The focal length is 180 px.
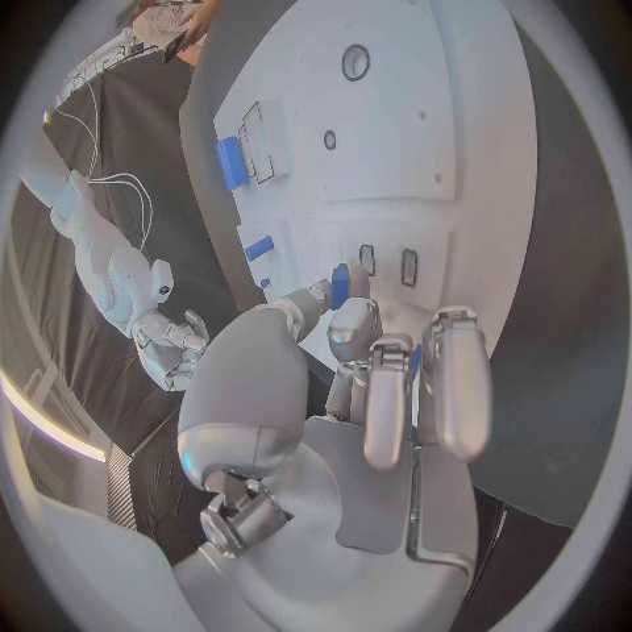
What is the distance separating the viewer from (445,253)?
9.7cm

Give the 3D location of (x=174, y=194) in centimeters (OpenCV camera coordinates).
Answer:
(-71.5, -49.2, 62.3)

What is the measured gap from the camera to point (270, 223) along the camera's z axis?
21.9 centimetres

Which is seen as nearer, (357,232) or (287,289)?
(357,232)

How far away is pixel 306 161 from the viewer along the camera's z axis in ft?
0.469

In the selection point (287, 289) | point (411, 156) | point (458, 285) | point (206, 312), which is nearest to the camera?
point (411, 156)

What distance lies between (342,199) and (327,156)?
0.033 m

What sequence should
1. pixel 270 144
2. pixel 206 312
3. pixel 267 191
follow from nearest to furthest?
pixel 270 144 → pixel 267 191 → pixel 206 312

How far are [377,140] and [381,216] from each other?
0.046m

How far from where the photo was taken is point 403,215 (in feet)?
0.366

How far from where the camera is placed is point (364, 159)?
0.105 m

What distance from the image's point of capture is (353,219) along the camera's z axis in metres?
0.141

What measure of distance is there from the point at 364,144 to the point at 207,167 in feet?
1.385

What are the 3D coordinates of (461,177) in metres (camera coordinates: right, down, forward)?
(0.084, -0.067, 0.072)

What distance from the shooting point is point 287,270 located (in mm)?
243

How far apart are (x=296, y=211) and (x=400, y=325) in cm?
14.9

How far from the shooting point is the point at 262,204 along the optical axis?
230 millimetres

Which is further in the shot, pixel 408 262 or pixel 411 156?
pixel 408 262

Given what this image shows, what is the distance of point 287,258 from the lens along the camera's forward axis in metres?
0.233

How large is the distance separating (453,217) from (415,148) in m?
0.042

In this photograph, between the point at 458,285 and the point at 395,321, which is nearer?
the point at 458,285

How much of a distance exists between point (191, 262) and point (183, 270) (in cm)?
5.8

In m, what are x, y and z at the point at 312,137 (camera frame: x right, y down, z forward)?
(-0.006, -0.125, 0.123)
